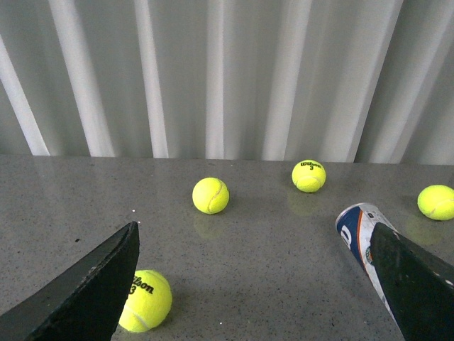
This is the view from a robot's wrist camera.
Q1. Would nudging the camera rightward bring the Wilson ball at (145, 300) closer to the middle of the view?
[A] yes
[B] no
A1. B

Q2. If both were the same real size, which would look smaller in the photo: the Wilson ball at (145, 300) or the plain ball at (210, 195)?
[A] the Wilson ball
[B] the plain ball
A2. B

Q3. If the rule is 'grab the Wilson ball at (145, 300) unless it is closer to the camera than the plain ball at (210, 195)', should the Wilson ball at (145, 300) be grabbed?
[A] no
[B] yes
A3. A

